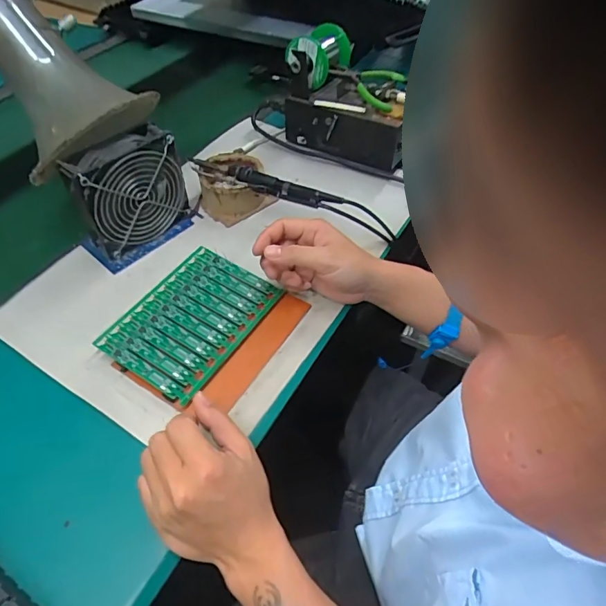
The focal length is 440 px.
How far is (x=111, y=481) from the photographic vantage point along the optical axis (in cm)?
37.9

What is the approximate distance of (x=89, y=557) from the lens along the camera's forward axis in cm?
34.4

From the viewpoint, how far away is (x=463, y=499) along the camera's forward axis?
0.331 metres

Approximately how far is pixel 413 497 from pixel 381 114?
478 millimetres

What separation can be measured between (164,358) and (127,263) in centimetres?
15.9

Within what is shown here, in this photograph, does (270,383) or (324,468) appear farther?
(324,468)

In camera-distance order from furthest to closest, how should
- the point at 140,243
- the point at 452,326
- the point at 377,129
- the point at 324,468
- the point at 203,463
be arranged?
the point at 324,468 → the point at 377,129 → the point at 140,243 → the point at 452,326 → the point at 203,463

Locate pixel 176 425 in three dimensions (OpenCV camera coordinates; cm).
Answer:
(-9.7, 9.5, 34.2)

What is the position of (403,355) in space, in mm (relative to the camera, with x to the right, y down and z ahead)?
(191, 100, 842)

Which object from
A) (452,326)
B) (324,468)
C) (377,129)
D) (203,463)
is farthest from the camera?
(324,468)

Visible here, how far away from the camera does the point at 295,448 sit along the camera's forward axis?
2.414 feet

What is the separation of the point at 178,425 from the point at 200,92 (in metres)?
0.701

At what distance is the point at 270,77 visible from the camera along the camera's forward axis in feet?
2.587

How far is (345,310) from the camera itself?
495 mm

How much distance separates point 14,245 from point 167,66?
491mm

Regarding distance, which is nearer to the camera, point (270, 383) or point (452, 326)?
point (270, 383)

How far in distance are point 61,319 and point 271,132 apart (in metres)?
0.431

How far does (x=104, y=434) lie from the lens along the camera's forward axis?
0.400 meters

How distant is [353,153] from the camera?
2.092 ft

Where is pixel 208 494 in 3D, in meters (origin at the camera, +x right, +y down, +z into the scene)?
(-0.069, 0.139, 0.322)

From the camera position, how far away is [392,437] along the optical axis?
60.6 centimetres

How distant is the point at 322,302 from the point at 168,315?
6.61 inches
